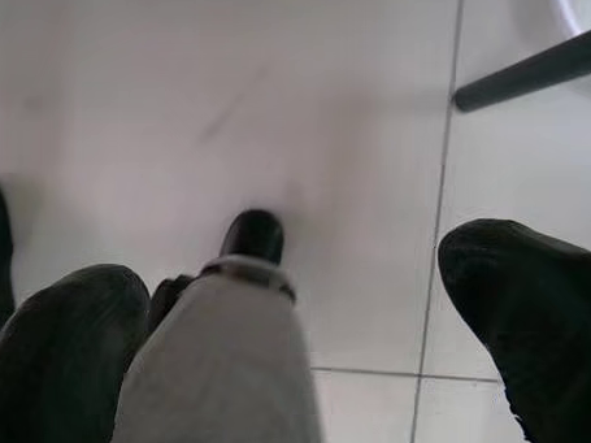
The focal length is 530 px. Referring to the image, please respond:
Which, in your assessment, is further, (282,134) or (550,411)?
(282,134)

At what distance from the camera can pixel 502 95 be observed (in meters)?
0.51

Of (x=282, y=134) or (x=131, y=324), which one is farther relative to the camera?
(x=282, y=134)

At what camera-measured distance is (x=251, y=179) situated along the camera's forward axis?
577mm

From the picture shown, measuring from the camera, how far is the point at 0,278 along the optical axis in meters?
0.57

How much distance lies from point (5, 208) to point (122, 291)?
1.823ft

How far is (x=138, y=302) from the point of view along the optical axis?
0.10 meters

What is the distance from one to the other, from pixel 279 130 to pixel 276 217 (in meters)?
0.10

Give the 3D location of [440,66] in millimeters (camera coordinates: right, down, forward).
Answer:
(156, -168, 583)

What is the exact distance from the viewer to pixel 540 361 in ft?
0.25

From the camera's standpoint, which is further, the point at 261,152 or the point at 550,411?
the point at 261,152

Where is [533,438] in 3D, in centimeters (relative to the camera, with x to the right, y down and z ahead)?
(3.6, 3.4, 8.4)

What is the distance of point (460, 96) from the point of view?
22.66 inches

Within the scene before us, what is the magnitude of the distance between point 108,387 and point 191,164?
510mm

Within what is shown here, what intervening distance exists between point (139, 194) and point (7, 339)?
0.52 meters

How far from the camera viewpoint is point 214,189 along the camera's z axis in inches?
22.62

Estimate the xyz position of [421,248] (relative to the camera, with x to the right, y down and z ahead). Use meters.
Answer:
(0.138, 0.030, 0.598)

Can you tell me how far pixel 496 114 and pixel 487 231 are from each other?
53.9 centimetres

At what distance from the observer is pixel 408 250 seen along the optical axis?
59.7 centimetres

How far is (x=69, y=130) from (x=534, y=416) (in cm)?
57.6

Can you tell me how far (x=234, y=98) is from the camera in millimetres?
573
